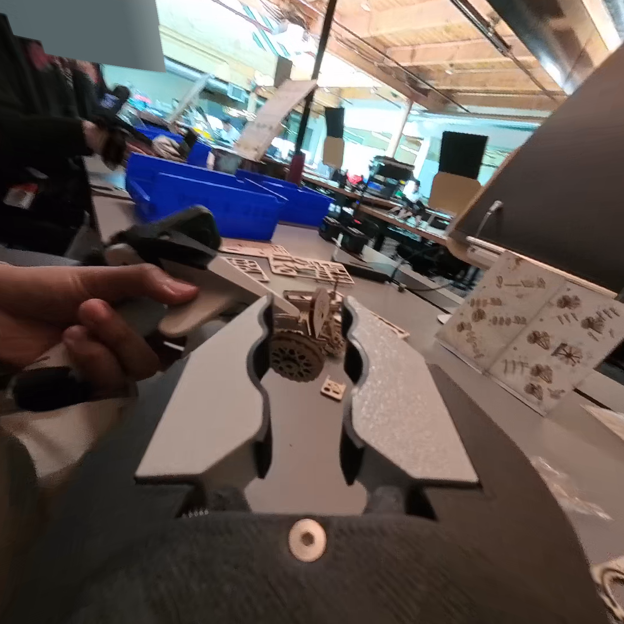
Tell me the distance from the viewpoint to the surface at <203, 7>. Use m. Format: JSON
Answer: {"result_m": 5.01}
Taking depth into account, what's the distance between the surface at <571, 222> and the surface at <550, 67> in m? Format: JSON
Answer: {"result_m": 4.61}
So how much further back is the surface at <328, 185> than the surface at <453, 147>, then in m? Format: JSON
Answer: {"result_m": 0.94}
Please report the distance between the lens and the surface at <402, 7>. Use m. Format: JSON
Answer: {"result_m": 5.23}
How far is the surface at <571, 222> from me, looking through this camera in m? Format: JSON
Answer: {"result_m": 0.46}
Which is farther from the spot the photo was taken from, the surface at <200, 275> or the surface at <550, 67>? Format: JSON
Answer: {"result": "surface at <550, 67>"}
